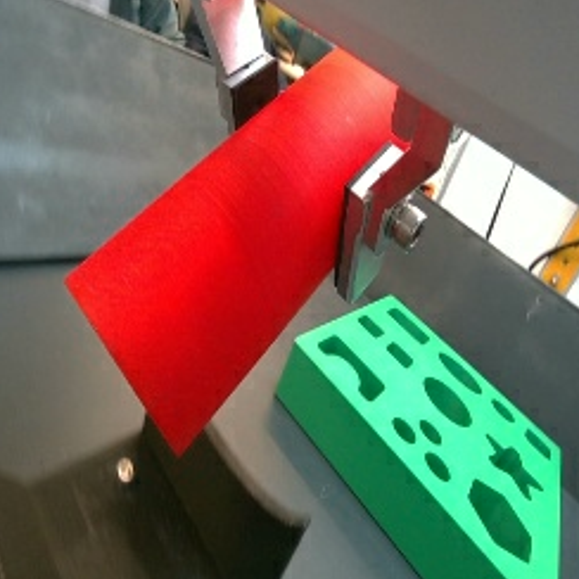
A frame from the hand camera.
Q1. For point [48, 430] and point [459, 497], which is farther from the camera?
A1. Point [459, 497]

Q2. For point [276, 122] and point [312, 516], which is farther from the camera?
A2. Point [312, 516]

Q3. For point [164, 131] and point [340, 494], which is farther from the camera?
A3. Point [164, 131]

